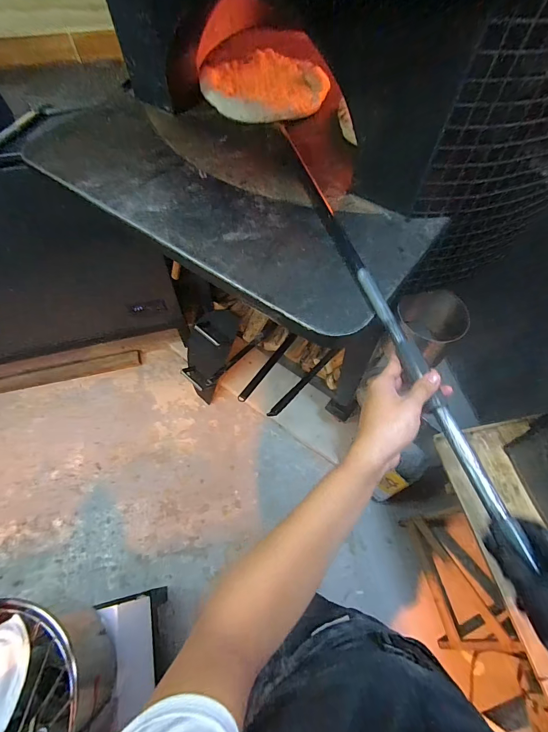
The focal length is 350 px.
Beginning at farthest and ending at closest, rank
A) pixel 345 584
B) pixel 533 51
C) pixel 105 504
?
pixel 105 504
pixel 345 584
pixel 533 51

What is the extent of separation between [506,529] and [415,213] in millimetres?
504

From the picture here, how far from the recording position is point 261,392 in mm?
1583

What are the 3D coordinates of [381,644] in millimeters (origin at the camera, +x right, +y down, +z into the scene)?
(130, 336, 421)

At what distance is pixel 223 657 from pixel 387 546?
1.22 m

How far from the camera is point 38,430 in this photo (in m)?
1.61

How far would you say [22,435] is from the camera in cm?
159.7

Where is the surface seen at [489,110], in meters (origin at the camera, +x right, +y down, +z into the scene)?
(0.295, -0.349, 0.476)

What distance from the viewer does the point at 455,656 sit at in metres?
1.19

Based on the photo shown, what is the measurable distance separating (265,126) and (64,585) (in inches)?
64.18

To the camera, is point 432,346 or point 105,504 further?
point 105,504

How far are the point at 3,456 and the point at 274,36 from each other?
1870 millimetres

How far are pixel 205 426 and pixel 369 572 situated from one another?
0.89 meters

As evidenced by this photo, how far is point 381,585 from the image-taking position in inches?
50.66

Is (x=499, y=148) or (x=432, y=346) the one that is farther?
(x=432, y=346)

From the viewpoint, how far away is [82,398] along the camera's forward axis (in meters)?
1.68

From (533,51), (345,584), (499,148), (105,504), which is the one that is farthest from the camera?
(105,504)

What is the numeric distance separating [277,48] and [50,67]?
0.90 meters

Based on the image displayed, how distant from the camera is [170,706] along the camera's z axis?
25.7cm

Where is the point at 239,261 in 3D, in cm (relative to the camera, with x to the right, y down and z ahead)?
(-5.6, -16.8, 56.4)

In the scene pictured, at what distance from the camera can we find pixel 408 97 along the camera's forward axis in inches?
19.42

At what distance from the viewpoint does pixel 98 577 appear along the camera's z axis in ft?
4.35
